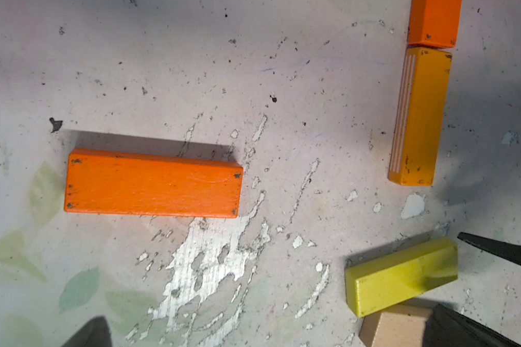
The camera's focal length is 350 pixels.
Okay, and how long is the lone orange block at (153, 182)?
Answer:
Measured along its longest side, the lone orange block at (153, 182) is about 3.5 inches.
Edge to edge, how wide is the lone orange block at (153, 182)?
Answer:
The real-world width of the lone orange block at (153, 182) is close to 1.2 inches.
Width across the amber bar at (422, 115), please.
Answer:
To grasp the amber bar at (422, 115), the gripper must open about 1.3 inches.
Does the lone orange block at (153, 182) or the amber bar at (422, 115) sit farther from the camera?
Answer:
From the camera's viewpoint, the farther of the lone orange block at (153, 182) and the amber bar at (422, 115) is the amber bar.
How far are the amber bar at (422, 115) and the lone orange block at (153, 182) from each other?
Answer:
Going straight from the amber bar at (422, 115) to the lone orange block at (153, 182) covers 6.9 inches.
